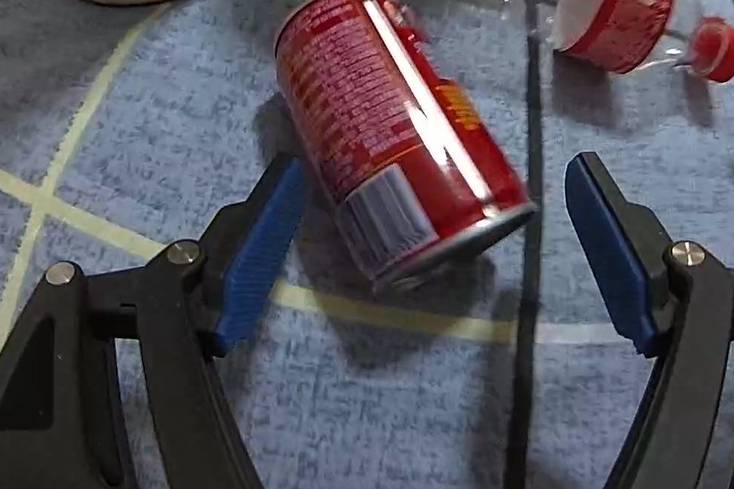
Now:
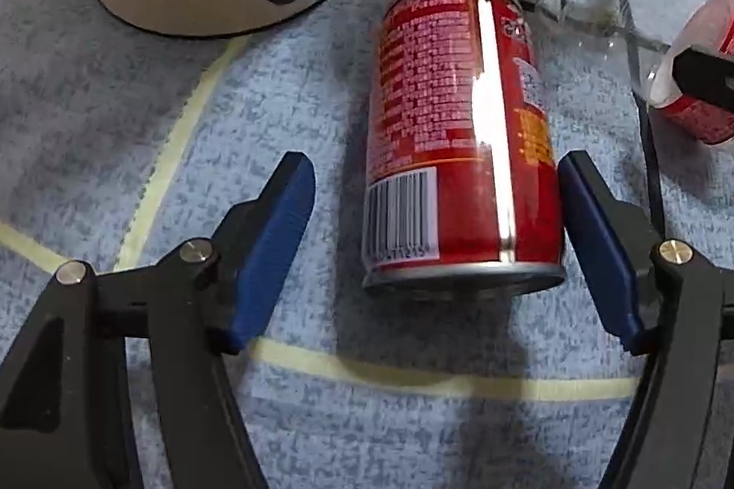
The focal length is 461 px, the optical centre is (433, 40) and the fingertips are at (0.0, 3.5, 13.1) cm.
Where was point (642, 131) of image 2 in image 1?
[530, 79]
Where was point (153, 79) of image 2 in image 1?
[90, 38]
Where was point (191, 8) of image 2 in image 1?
out of view
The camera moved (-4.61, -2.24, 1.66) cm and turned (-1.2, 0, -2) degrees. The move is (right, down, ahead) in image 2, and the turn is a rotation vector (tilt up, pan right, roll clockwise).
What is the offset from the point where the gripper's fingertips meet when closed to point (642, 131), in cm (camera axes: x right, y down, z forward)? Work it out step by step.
In image 1: (530, 79)
Lens distortion: too large to triangulate
Depth ≈ 17.0 cm
Right of the camera ≈ 8.5 cm
Down from the camera ≈ 3.7 cm
Offset = (right, down, depth) - fingertips = (8.5, 3.7, 17.0) - (0.0, 3.5, 13.1) = (8.5, 0.2, 3.9) cm
Would the fingertips close on that exact spot? no
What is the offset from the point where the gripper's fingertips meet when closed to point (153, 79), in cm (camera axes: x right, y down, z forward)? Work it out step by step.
In image 1: (90, 38)
Lens distortion: too large to triangulate
Depth ≈ 13.6 cm
Right of the camera ≈ -9.5 cm
Down from the camera ≈ 1.3 cm
Offset = (right, down, depth) - fingertips = (-9.5, 1.3, 13.6) - (0.0, 3.5, 13.1) = (-9.5, -2.2, 0.5) cm
Would the fingertips close on that exact spot? no
